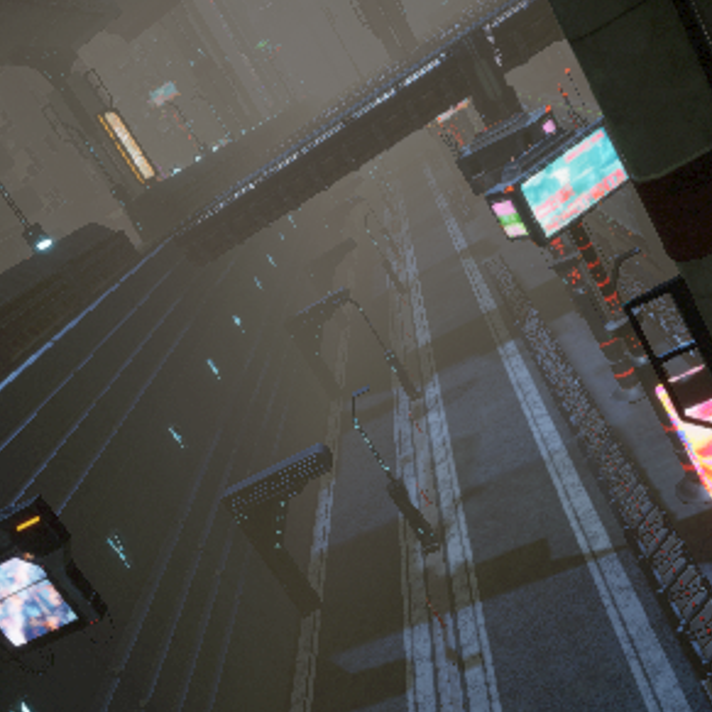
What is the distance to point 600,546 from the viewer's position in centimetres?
2141

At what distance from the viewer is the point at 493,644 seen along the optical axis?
1991 cm

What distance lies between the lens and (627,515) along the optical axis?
2160cm

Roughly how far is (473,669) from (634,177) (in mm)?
13217

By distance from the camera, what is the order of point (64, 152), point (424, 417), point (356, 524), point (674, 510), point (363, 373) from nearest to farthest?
point (674, 510)
point (356, 524)
point (424, 417)
point (363, 373)
point (64, 152)

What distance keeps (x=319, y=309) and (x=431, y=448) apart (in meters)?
11.7

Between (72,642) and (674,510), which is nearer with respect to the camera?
(72,642)

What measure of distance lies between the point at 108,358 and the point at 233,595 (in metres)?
7.54

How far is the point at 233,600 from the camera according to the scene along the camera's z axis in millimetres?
21351

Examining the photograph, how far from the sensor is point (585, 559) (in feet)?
69.7

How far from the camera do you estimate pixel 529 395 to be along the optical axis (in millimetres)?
31019

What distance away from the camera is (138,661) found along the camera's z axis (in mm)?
15741

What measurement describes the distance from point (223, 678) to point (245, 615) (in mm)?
2812

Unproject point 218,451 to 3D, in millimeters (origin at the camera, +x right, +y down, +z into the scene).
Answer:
(-4558, 3141, 25144)

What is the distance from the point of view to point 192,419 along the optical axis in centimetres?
2494

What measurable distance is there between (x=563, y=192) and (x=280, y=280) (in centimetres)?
2878

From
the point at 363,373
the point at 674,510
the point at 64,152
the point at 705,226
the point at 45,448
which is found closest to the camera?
the point at 705,226

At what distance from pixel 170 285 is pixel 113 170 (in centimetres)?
1628

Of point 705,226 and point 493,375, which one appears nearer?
point 705,226

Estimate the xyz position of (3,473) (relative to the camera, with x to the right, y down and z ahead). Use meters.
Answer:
(-7.12, 2.36, 14.64)

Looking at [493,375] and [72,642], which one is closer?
[72,642]

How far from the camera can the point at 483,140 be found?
2489 cm

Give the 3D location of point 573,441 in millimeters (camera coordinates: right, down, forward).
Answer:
(6546, 2808, 26606)
